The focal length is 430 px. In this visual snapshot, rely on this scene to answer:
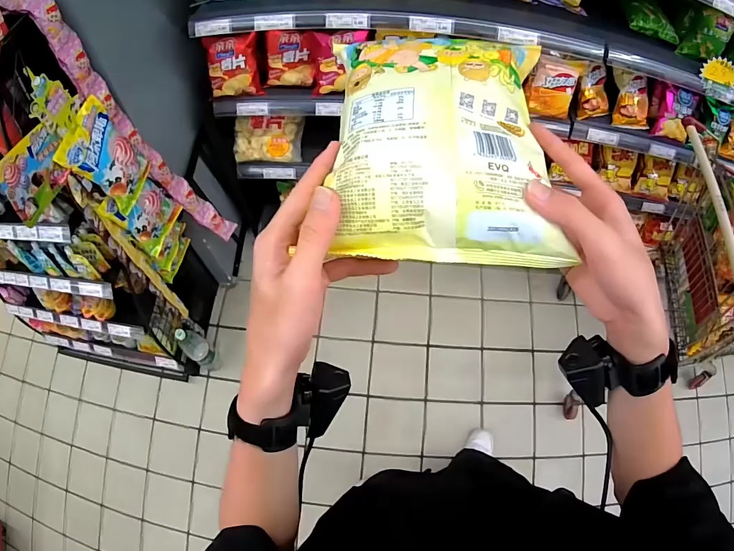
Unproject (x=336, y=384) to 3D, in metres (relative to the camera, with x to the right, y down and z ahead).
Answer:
(-0.025, 0.088, 0.343)

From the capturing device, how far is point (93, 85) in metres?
0.726

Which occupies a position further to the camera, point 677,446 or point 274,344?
point 677,446

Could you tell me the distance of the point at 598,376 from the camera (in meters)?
0.287

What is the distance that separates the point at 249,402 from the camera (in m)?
0.293

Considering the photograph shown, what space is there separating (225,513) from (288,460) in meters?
0.086

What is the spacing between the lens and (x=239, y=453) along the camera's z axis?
32.2 centimetres

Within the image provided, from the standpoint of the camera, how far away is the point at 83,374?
1491 millimetres

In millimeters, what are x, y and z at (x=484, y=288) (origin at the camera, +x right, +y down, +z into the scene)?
(462, 51, 1648)

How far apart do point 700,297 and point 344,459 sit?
1.250m

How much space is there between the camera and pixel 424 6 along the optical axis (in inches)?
36.11

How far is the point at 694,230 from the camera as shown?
968 mm

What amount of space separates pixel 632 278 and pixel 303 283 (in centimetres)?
21.2

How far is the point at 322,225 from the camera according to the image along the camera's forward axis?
0.858 feet

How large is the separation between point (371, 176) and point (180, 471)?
1.568m

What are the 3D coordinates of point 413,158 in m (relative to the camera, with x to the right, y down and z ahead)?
(0.029, -0.073, 0.261)

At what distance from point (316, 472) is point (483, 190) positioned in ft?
4.405

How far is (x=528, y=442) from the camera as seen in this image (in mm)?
1397

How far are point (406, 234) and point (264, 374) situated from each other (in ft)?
0.433

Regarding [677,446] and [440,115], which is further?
[677,446]
